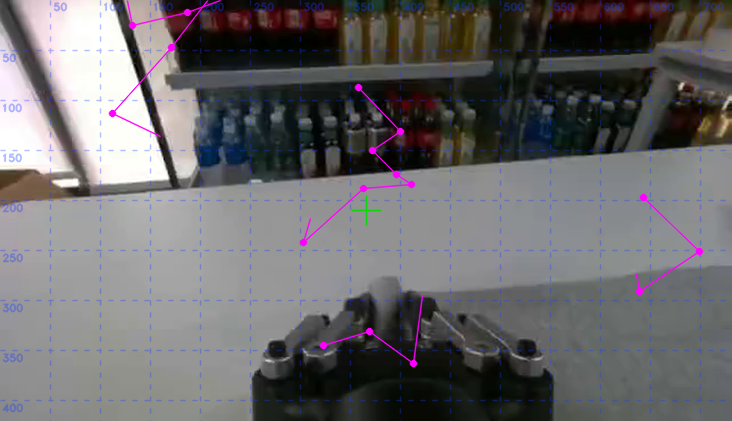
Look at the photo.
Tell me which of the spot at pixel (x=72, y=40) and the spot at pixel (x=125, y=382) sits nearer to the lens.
The spot at pixel (x=125, y=382).
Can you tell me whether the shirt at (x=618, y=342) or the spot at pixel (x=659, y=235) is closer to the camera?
The shirt at (x=618, y=342).
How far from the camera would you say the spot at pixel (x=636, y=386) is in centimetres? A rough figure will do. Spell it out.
Eighteen centimetres.
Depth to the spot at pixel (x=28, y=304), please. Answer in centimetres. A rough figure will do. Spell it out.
Twenty-three centimetres.
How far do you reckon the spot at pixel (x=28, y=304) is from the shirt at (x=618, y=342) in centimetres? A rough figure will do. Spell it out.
Thirty-four centimetres.
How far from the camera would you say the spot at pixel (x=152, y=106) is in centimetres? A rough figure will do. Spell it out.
Ninety-one centimetres.
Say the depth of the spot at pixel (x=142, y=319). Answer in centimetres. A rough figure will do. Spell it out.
Twenty-two centimetres.
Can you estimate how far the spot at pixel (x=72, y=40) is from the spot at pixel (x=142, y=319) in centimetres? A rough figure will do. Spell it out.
One hundred seventy-three centimetres.
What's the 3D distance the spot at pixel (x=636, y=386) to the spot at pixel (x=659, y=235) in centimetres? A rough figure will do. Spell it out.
Fifteen centimetres.
